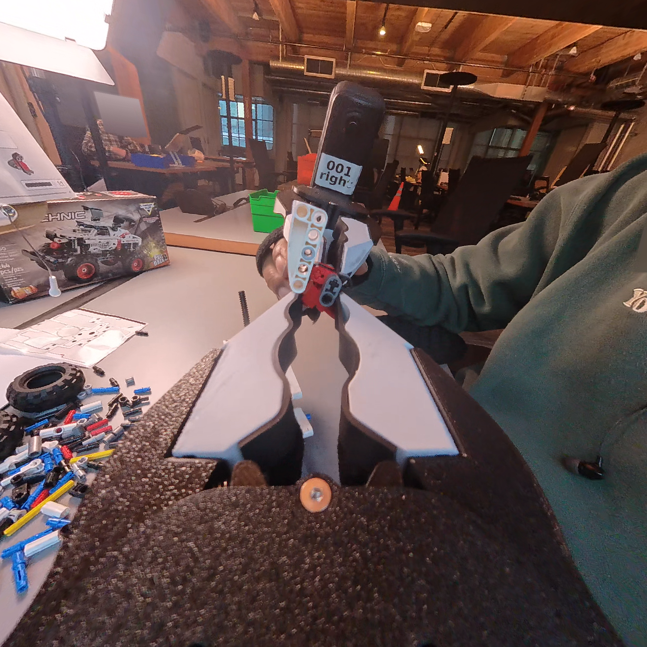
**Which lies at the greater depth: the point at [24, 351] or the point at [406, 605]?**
The point at [24, 351]

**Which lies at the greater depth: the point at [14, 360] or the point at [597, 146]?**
The point at [597, 146]

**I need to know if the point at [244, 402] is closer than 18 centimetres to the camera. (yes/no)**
Yes

